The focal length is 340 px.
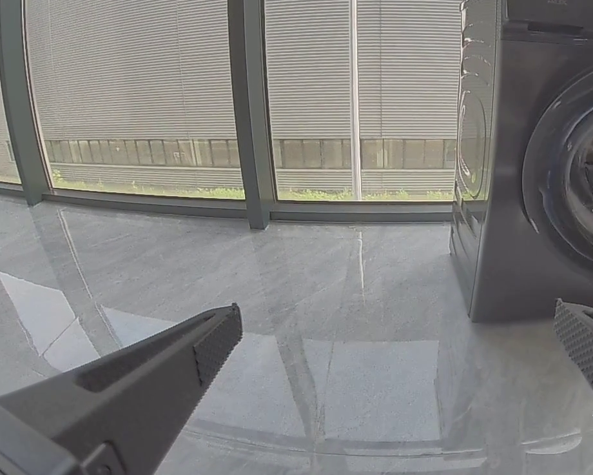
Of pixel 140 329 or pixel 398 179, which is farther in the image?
pixel 398 179

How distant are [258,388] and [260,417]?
0.075 metres

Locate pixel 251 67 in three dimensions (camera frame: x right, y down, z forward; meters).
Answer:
(-0.185, -0.585, 1.105)

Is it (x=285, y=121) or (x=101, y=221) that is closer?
(x=285, y=121)

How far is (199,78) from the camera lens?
4.244 feet

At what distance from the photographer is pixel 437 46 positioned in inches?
38.86

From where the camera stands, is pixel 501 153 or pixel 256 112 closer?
pixel 501 153

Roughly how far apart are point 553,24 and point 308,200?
1.149m

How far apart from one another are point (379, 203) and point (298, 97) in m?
0.546

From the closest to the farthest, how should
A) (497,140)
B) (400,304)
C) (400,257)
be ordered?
(497,140) → (400,304) → (400,257)

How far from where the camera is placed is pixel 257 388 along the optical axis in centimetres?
78.0

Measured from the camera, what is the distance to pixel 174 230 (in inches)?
58.04

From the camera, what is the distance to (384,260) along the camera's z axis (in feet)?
3.702

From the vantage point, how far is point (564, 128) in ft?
1.588

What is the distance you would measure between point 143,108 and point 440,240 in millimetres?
1388

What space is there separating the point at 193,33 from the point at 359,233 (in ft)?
3.415

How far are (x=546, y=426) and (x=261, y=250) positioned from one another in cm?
101.2

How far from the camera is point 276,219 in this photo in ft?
4.781

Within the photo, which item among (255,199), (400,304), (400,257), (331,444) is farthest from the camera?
(255,199)

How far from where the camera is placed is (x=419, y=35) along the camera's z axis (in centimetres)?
98.6

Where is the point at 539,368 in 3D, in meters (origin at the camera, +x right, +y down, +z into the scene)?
(0.528, 0.341, 0.651)

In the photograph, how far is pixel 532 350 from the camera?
2.285 feet

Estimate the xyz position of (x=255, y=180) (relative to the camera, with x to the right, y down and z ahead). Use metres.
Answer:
(-0.159, -0.211, 1.293)
